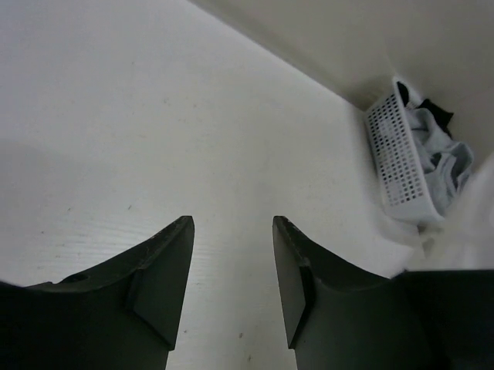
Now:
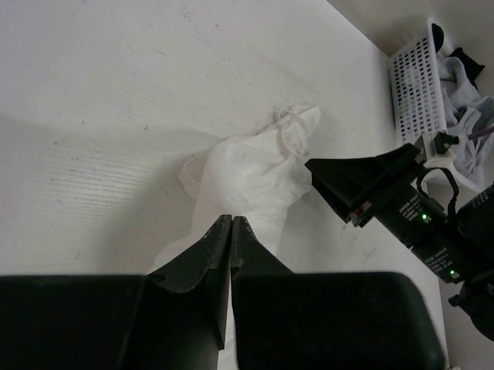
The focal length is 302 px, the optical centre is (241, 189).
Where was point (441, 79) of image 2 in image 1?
[413, 129]
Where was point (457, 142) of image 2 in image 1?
moved
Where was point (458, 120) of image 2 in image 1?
[435, 166]
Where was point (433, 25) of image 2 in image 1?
[398, 83]
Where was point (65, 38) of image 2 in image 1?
[52, 135]
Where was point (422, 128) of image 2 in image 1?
[402, 176]
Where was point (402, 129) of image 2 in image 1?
[384, 178]
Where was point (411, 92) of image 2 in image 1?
[388, 143]
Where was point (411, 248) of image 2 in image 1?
moved
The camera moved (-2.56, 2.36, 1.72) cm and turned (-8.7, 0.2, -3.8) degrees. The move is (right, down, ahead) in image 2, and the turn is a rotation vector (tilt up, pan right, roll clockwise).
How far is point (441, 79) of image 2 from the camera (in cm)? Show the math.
Same point in image 1: (413, 129)
Lens distortion: small
With the camera's turn undone = (413, 129) rotated by (8.7, -0.2, 3.8) degrees = (424, 92)
Parallax in x = 424 − 441 = -17 px
Pixels from centre = 424 − 241 = 183 px
Depth = (focal length × move right − pixels from centre × move ahead) ÷ parallax = (302 × (-2.56) − 183 × 1.72) ÷ (-17) = (-773.12 − 314.76) ÷ (-17) = -1087.88 ÷ (-17) = 64.0 cm
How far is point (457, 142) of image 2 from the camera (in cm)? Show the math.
Same point in image 1: it moved, so can't triangulate
Estimated depth ≈ 36.0 cm
